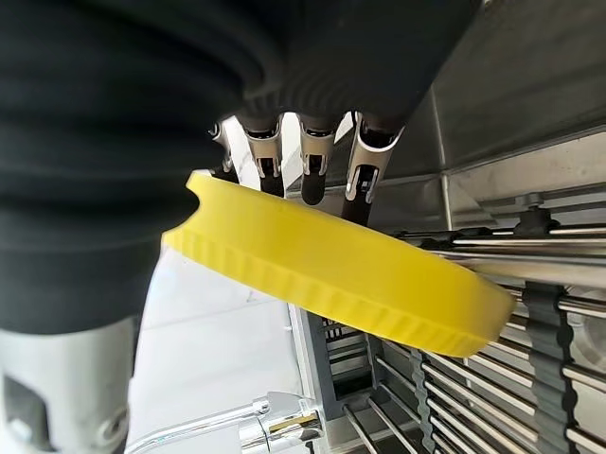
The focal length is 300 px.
Say the depth of the point at (591, 57).
a. 7.7cm
b. 12.3cm
=> b.
Is the distance from the camera to the point at (510, 46) greater than the distance to the point at (407, 110)?
a. Yes
b. No
=> a.
How far is the point at (507, 310) from me, looking through this camera?
a. 12.9cm
b. 27.4cm
c. 58.3cm
=> a.
Camera distance of the point at (201, 239)?
a. 6.7cm
b. 11.9cm
=> b.
